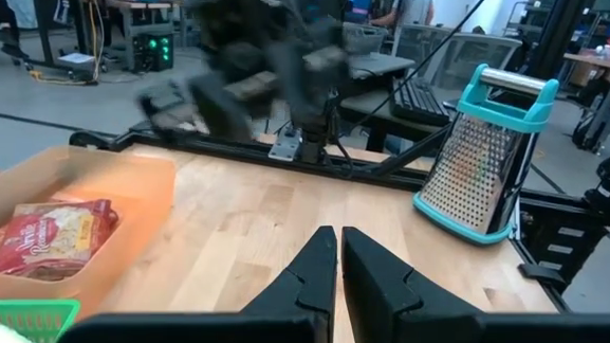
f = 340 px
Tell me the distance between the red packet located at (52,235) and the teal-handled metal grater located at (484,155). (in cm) 57.3 centimetres
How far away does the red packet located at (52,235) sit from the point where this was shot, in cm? 37.4 centimetres
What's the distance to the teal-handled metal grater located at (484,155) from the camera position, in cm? 51.0 centimetres
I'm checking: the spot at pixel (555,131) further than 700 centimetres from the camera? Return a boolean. false
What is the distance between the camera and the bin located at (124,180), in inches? 20.3 inches
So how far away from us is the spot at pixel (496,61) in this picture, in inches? 58.9 inches
